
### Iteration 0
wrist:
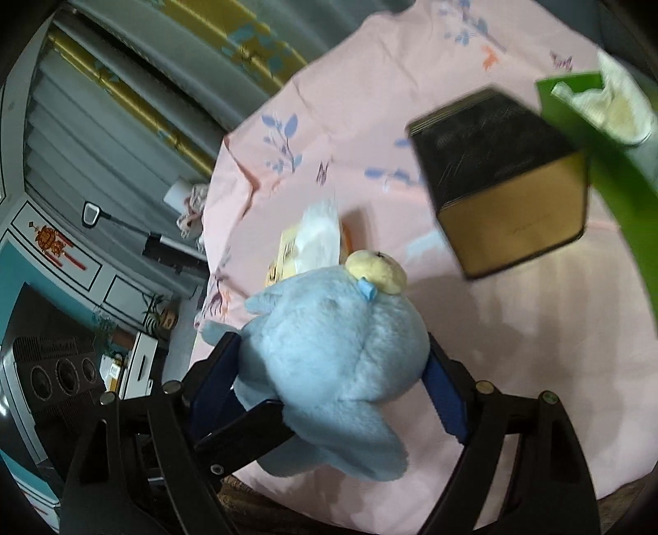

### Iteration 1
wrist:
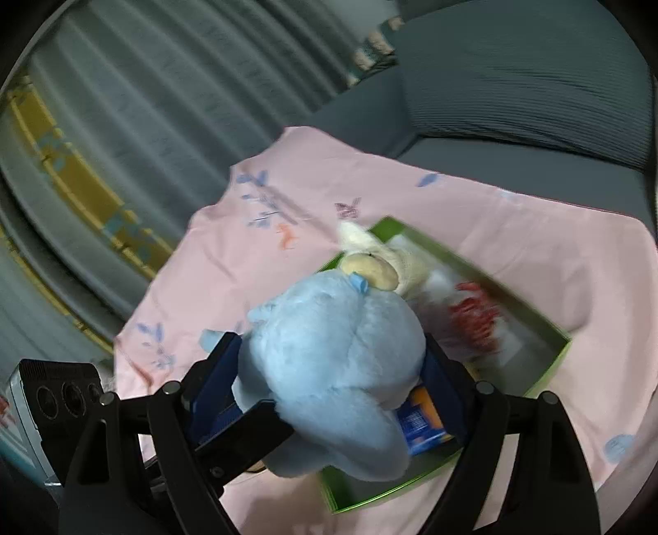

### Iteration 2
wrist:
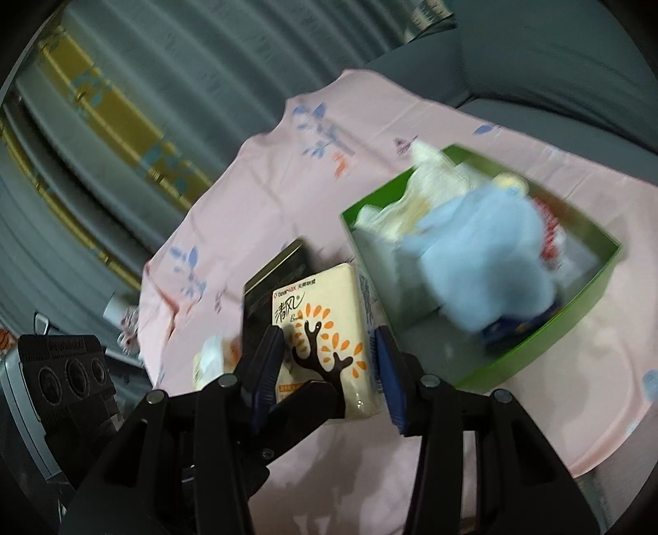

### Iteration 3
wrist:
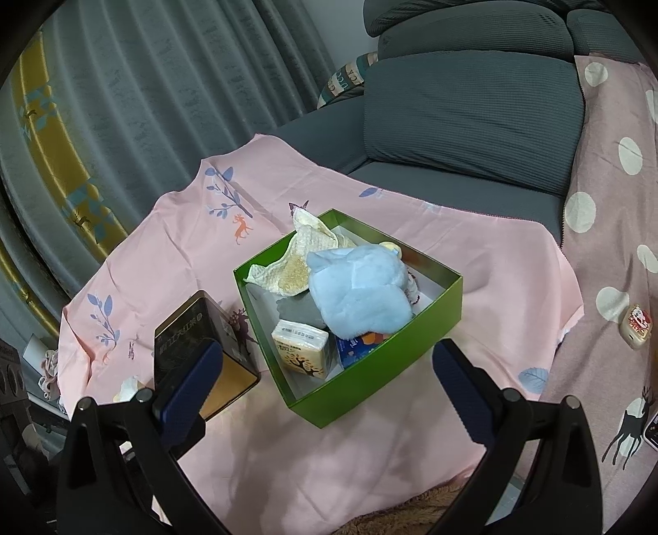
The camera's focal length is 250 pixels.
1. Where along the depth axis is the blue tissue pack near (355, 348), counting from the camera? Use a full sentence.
The blue tissue pack near (355, 348) sits 9.3 inches from the camera.
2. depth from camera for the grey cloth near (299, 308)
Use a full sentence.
The camera sees the grey cloth near (299, 308) at a depth of 13.7 inches.
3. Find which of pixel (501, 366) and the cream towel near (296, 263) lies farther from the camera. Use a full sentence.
Of pixel (501, 366) and the cream towel near (296, 263), the one with the larger depth is the cream towel near (296, 263).
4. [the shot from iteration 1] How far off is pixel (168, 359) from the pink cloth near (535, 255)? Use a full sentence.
Pixel (168, 359) lies at a distance from the pink cloth near (535, 255) of about 35.8 inches.
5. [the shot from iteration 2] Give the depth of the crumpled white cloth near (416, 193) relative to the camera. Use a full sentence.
In camera coordinates, the crumpled white cloth near (416, 193) has a depth of 10.3 inches.
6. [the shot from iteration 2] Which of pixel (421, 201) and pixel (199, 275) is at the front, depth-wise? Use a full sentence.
Measured from the camera, the closer of pixel (421, 201) and pixel (199, 275) is pixel (421, 201).
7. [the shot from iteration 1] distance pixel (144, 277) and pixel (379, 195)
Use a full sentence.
A string stretched from pixel (144, 277) to pixel (379, 195) would measure 43.1 inches.
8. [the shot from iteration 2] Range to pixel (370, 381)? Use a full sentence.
The camera sees pixel (370, 381) at a depth of 3.7 inches.
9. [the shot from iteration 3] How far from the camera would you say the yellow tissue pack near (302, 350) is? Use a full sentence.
The camera is separated from the yellow tissue pack near (302, 350) by 8.8 inches.
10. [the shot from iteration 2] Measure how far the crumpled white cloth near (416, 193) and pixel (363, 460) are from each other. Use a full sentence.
The distance of the crumpled white cloth near (416, 193) from pixel (363, 460) is about 11.1 inches.
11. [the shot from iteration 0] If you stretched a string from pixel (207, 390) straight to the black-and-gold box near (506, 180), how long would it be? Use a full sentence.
Measured in 3D, the distance from pixel (207, 390) to the black-and-gold box near (506, 180) is 6.9 inches.
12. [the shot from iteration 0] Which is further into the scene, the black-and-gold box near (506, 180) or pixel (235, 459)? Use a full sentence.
Out of the black-and-gold box near (506, 180) and pixel (235, 459), the one further from the camera is the black-and-gold box near (506, 180).
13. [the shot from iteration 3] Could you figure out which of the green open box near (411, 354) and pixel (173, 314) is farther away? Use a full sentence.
Between the green open box near (411, 354) and pixel (173, 314), the one lying at greater depth is pixel (173, 314).
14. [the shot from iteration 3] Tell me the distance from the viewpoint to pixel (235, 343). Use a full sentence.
Pixel (235, 343) has a depth from the camera of 12.5 inches.
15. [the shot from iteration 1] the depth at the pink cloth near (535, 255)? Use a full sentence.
The estimated depth of the pink cloth near (535, 255) from the camera is 8.8 inches.
